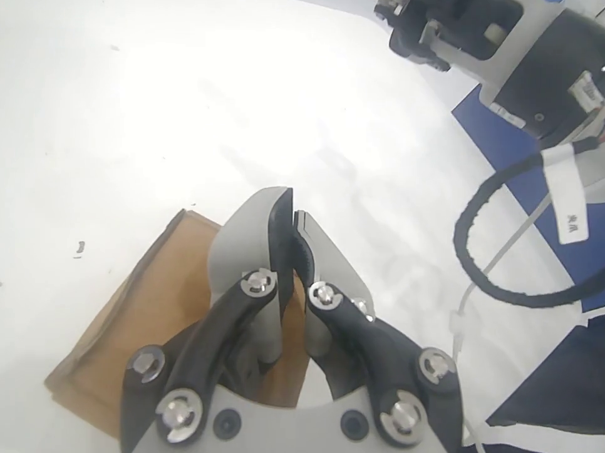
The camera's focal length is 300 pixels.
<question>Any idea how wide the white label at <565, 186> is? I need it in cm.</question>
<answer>1.2 cm</answer>
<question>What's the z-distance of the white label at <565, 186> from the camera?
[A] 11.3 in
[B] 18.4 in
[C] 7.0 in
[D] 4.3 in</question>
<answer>[D] 4.3 in</answer>
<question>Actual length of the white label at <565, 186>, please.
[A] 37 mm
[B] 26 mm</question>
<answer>[A] 37 mm</answer>
